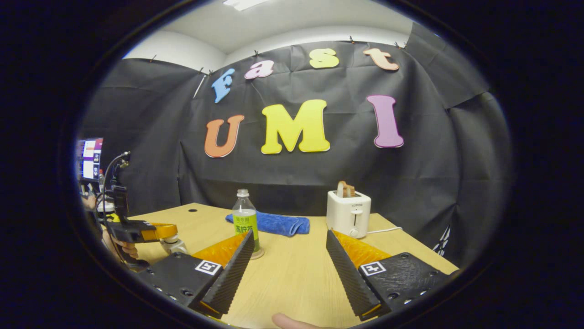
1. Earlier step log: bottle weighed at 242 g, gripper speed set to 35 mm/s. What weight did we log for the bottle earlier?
The bottle was logged at 242 g.
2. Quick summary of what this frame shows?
A two-jaw gripper faces a light wooden table with a green-labelled bottle, a blue cloth and a white toaster, in front of a black curtain with colourful letters spelling "Fast UMI".
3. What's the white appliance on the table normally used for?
It's a toaster, used for browning slices of bread.
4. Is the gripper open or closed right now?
It's open.
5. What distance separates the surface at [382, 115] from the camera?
54.5 centimeters
